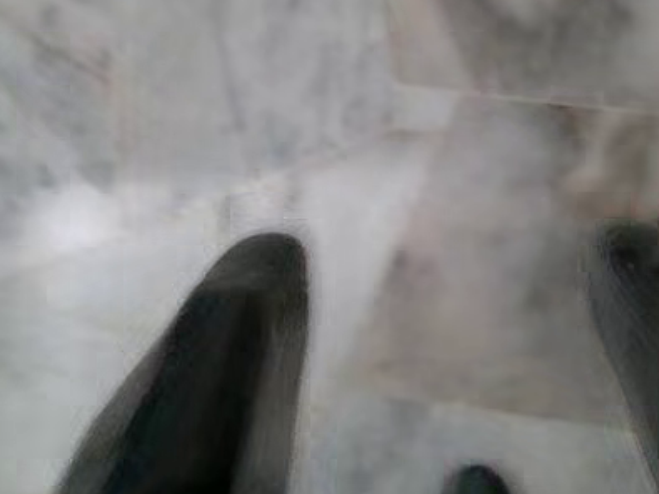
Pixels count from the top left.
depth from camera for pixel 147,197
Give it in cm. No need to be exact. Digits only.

77

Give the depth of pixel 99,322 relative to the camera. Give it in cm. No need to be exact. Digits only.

77

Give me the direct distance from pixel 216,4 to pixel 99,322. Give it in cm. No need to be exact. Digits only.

38

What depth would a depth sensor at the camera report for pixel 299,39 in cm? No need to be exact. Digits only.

75

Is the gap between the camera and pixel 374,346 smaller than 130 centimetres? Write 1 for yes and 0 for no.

1

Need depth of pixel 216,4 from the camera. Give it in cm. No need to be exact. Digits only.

78

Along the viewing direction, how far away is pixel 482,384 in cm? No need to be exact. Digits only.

67

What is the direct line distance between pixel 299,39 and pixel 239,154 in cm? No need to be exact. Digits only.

14

